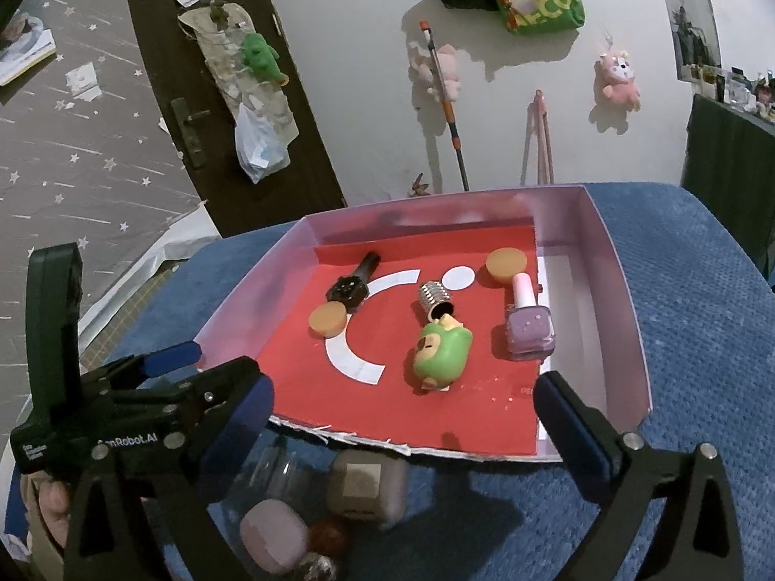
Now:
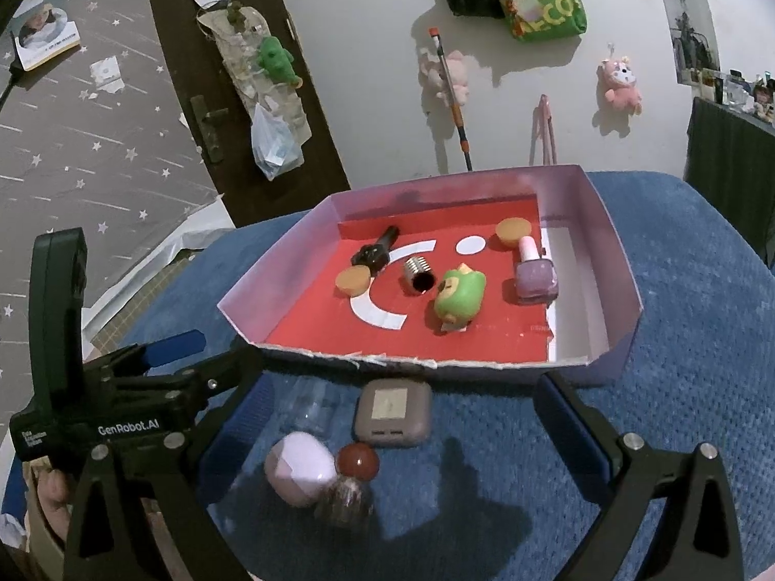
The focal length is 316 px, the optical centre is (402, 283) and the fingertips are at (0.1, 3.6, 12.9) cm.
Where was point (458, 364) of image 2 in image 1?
[434, 453]
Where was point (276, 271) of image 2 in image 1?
[251, 301]
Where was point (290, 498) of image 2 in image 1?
[264, 564]
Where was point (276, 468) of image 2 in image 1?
[250, 533]
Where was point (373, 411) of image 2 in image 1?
[344, 488]
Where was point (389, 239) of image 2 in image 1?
[369, 268]
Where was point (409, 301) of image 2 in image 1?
[387, 347]
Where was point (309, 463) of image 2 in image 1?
[282, 532]
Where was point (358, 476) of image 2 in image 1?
[330, 553]
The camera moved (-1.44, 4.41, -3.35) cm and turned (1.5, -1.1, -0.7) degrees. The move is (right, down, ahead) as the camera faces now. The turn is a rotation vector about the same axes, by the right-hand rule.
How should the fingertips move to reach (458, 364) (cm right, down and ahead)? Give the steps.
Match in image 1: (434, 453)
Lens distortion: too large to triangulate
Estimated depth: about 17.3 cm
Right of the camera: about 3.2 cm
Down from the camera: about 4.6 cm
Offset = (right, down, depth) - fingertips = (3.2, 4.6, 17.3) - (0.1, 3.6, 12.9) = (3.1, 1.0, 4.4) cm
Between the fingers? no
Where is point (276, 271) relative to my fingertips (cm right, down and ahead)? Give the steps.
Match in image 1: (251, 301)
Lens distortion: too large to triangulate
Estimated depth: about 32.0 cm
Right of the camera: about -13.5 cm
Down from the camera: about -1.4 cm
Offset = (right, down, depth) - fingertips = (-13.5, -1.4, 32.0) - (0.1, 3.6, 12.9) = (-13.6, -5.0, 19.1) cm
Between the fingers? no
